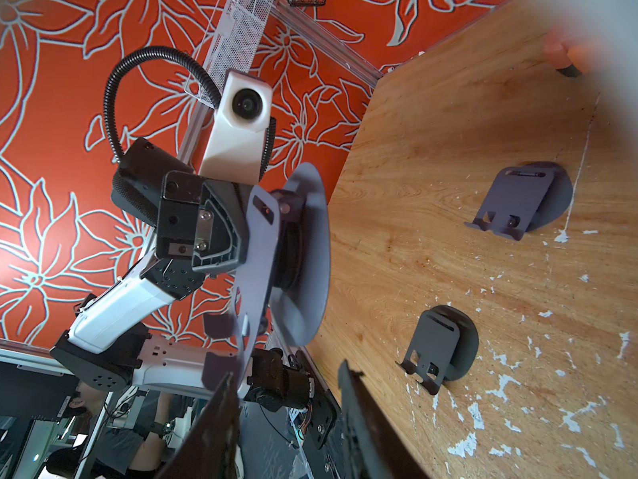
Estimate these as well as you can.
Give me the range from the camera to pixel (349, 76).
about 82.7 centimeters
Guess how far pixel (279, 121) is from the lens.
about 77.0 centimeters
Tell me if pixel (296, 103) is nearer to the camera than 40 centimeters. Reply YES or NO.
NO
